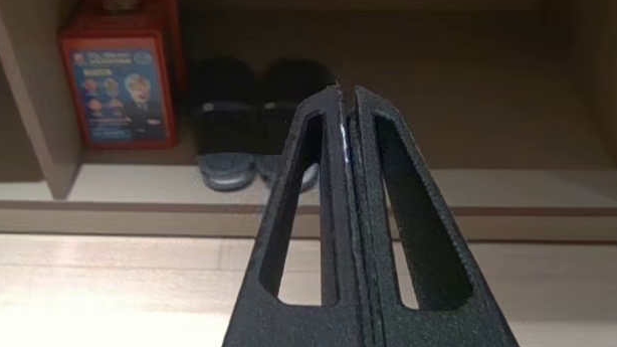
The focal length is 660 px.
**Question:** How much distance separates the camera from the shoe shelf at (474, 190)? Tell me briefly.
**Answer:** 91.7 cm.

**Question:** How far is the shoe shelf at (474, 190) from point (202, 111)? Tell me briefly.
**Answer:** Looks like 41.2 cm.

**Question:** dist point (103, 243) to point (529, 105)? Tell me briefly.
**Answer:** I'd say 68.4 cm.

